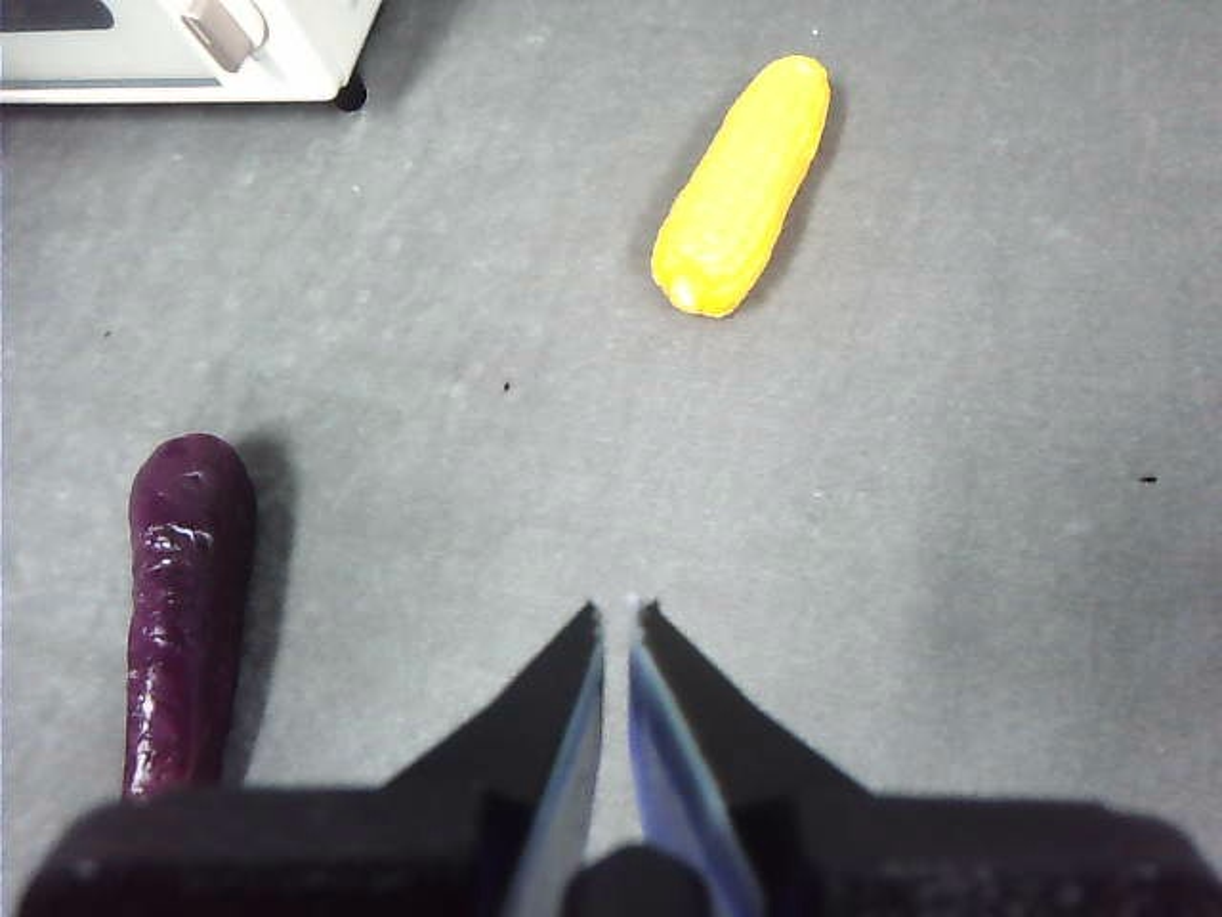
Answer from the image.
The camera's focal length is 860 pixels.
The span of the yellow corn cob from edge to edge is 0.038 m.
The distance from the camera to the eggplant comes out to 0.329 m.
